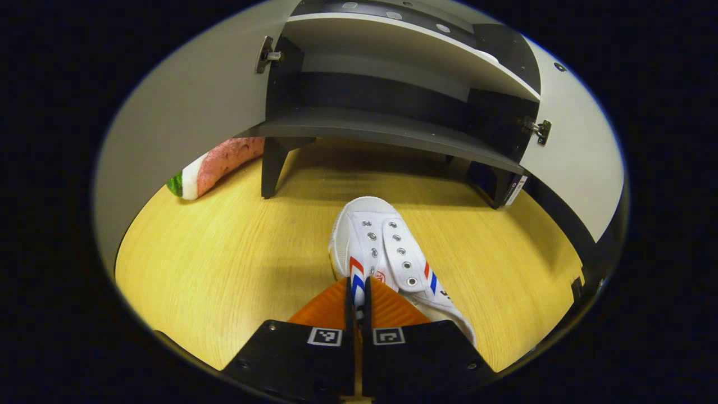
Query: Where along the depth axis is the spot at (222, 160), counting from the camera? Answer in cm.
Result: 23.7 centimetres
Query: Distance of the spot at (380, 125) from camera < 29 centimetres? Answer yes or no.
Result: yes
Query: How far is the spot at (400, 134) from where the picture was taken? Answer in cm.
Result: 19.0 centimetres
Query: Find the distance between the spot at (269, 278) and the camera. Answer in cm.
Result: 15.0 centimetres
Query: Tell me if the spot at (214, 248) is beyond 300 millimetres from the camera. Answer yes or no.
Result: no
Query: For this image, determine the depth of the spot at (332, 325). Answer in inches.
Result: 2.9 inches
